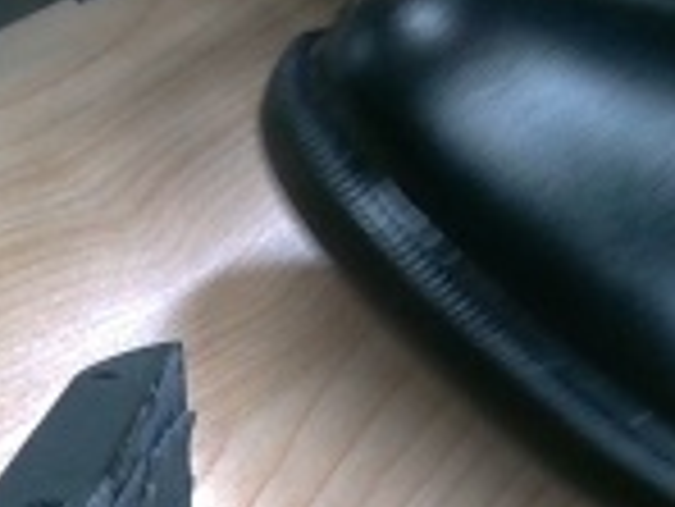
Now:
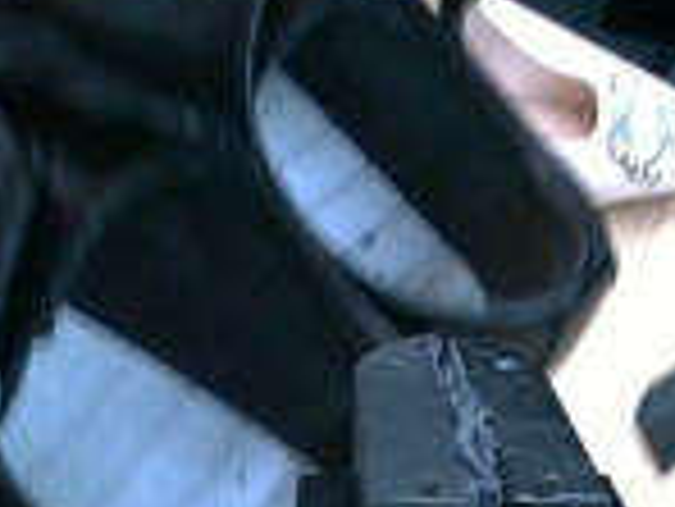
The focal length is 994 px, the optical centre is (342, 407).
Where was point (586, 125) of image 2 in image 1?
out of view
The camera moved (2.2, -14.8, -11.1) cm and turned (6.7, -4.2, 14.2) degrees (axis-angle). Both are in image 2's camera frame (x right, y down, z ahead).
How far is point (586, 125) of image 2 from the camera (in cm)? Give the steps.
Same point in image 1: out of view, so can't triangulate
Depth by eye ~ 47.2 cm
